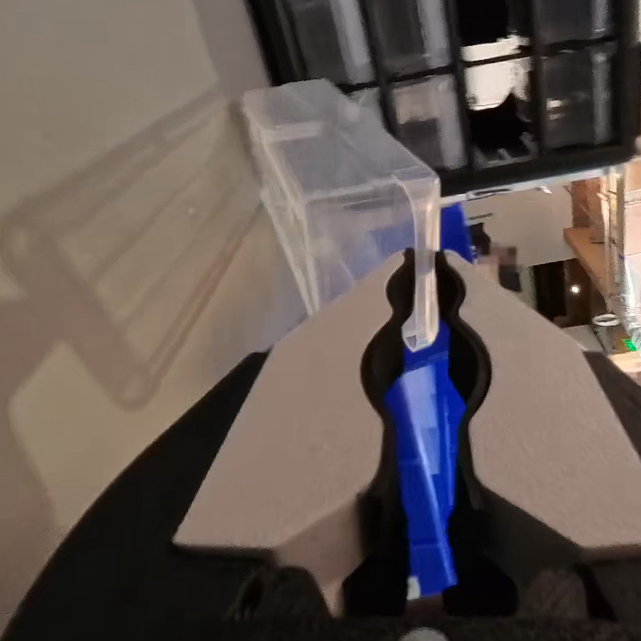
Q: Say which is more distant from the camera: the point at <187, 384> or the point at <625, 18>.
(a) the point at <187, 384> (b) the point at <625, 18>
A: (b)
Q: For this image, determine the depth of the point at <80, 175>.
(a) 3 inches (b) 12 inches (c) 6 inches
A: (c)
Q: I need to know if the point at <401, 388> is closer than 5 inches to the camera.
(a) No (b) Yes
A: (a)
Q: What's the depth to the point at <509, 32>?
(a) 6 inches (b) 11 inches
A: (b)
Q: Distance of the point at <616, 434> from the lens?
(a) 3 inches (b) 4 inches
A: (a)
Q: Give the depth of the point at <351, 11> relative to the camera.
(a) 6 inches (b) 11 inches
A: (b)
